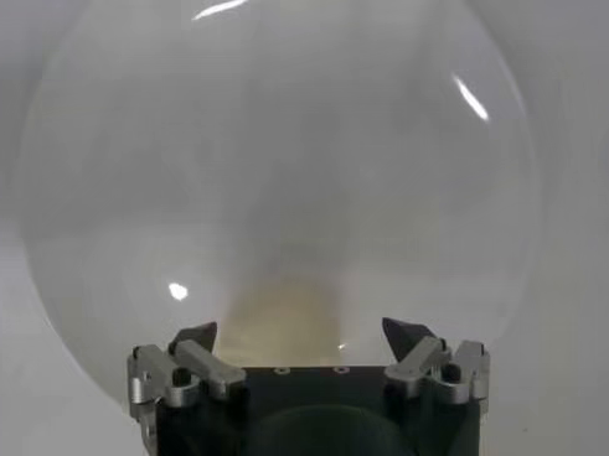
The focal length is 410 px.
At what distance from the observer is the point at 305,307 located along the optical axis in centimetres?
27.1

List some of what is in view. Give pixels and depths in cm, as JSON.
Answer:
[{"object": "plate", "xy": [280, 161], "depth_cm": 25.7}, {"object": "baozi", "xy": [287, 320], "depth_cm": 27.0}]

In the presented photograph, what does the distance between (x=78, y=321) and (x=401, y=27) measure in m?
0.267

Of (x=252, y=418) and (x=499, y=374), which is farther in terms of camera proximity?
(x=499, y=374)

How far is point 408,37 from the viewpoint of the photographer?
0.823 ft

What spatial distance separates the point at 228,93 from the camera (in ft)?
0.802

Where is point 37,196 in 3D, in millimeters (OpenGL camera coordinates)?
(-154, 18, -226)

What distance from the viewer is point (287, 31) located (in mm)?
241

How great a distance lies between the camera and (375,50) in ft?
0.825

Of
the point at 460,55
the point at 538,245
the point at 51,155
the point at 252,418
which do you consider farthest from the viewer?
the point at 538,245

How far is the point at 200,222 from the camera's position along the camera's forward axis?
0.253m

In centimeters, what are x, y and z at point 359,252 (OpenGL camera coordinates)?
(3.6, -1.6, -27.2)

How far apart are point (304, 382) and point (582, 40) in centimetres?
29.5

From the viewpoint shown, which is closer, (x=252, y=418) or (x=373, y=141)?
(x=252, y=418)

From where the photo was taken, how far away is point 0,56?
0.228m

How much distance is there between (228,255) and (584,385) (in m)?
0.298

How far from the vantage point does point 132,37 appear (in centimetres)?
22.2

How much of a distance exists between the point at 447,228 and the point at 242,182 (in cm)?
13.9
